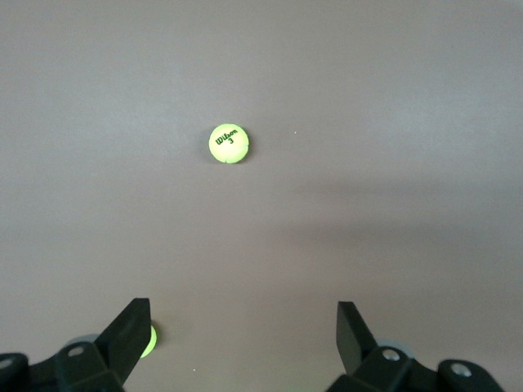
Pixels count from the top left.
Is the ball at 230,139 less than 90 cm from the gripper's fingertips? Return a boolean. true
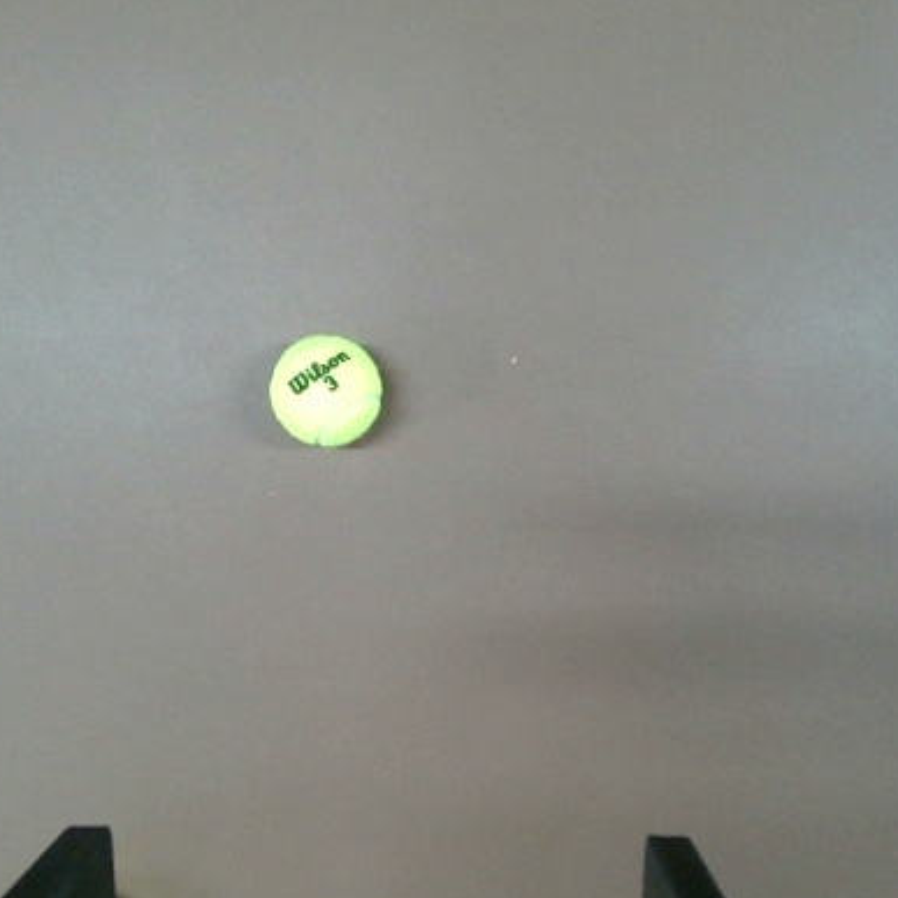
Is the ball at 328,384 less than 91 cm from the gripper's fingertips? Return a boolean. true
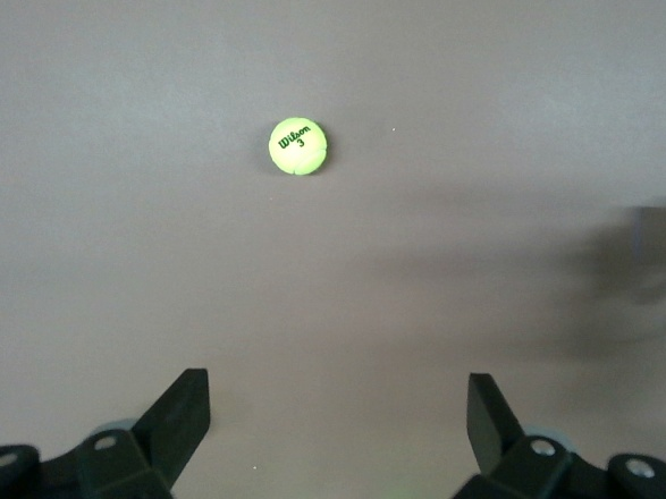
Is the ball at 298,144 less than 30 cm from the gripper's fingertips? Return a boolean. false
